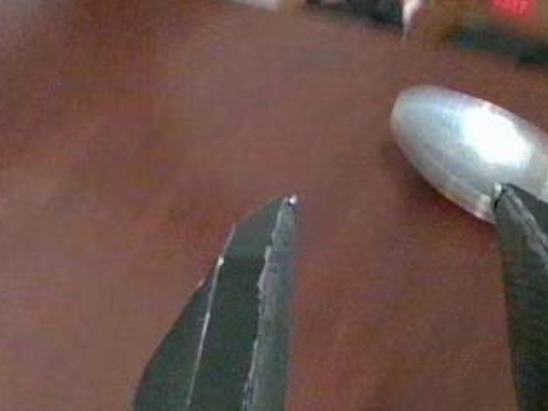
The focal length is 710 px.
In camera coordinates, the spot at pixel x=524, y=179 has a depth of 22.5 cm.
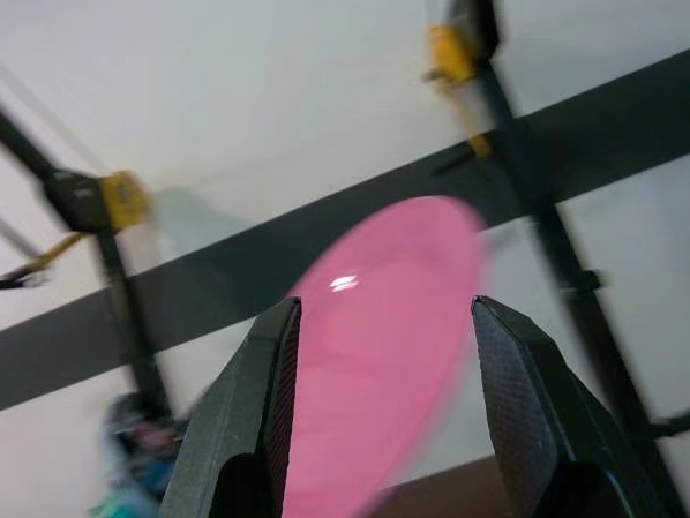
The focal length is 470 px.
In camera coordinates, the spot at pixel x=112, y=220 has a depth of 90.0 cm.
